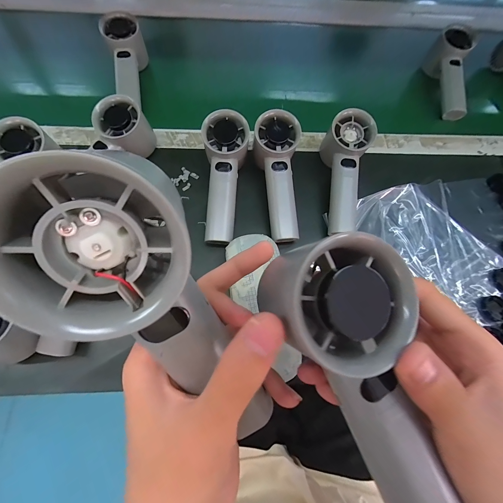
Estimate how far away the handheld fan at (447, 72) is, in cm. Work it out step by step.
Edges: (456, 26), (444, 120)
Physical size ≈ 16.2 cm
Size in the image = √((456 − 444)² + (120 − 26)²) = 95 px
Focal length ≈ 250 px
Distance from the camera = focal length × physical size / size in the image = 250 × 16.2 / 95 = 42.6 cm
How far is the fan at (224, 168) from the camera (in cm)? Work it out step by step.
Edges: (225, 108), (225, 244)
Physical size ≈ 16.7 cm
Size in the image = 244 − 108 = 136 px
Distance from the camera = focal length × physical size / size in the image = 250 × 16.7 / 136 = 30.7 cm
